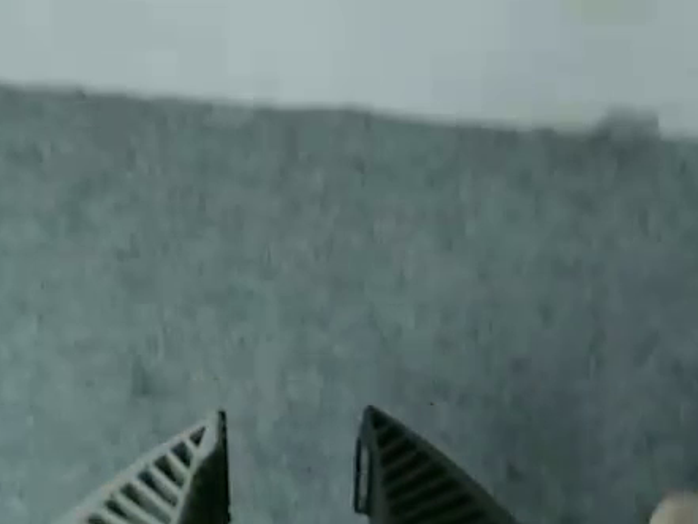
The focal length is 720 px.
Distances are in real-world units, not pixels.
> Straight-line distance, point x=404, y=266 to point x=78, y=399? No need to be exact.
About 16 cm.
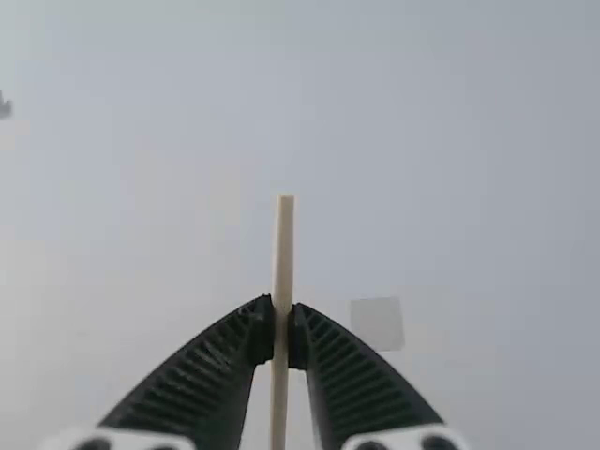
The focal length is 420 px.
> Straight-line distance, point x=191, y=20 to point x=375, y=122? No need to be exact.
About 22 cm.
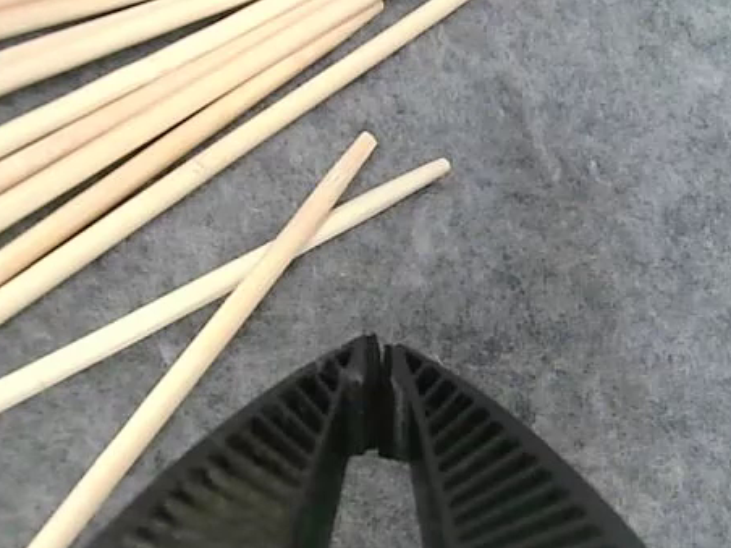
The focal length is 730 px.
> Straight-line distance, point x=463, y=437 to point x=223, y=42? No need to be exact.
About 11 cm.
